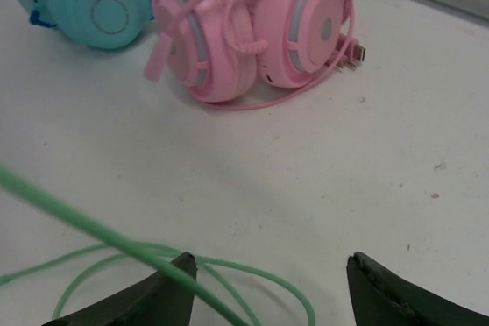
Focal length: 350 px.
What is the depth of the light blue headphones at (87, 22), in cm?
33.2
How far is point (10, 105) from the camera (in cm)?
32.9
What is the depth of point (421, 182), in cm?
25.0
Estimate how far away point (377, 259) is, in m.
0.222
